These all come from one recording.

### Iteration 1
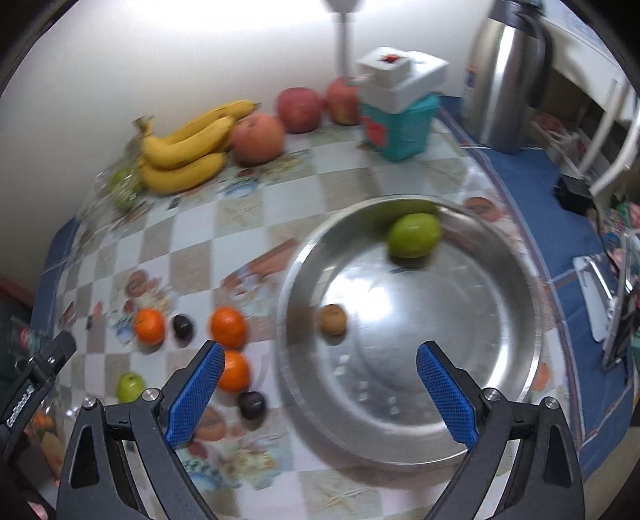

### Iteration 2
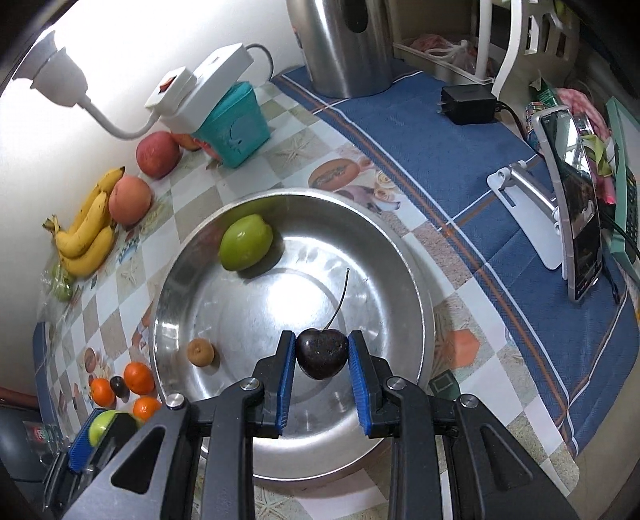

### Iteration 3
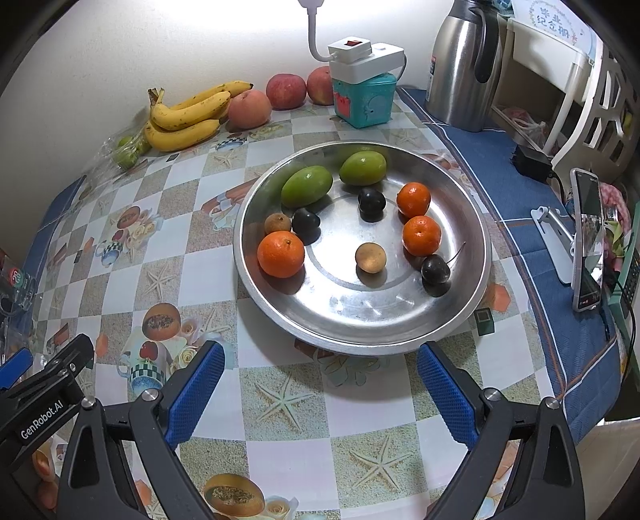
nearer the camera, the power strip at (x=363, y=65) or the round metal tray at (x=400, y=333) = The round metal tray.
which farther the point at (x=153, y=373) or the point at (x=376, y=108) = The point at (x=376, y=108).
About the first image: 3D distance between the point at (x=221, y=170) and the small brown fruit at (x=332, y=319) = 28 centimeters.
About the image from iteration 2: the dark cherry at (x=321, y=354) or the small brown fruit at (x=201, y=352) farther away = The small brown fruit.
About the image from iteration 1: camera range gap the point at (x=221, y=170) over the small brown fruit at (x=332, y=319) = 13 centimeters.
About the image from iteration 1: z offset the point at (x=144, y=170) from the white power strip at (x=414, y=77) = 12 centimeters.
